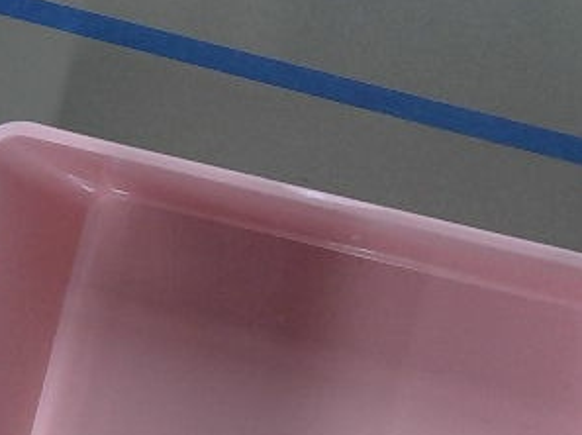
- How far back from the lens is the point at [179, 214]? I need it in inches. No need to be exact.
- 14in
- What distance separates the point at [196, 144] from the camera? I need it in inches. No need to be exact.
- 14in
- Tell me the distance from the camera to the point at [155, 49]. I need it in inches. No need to be exact.
- 14in
- camera to the point at [153, 177] distance pls
I need it in inches. No need to be exact.
- 11in
- depth of the point at [563, 179]
I need it in inches. No need to be exact.
- 14in
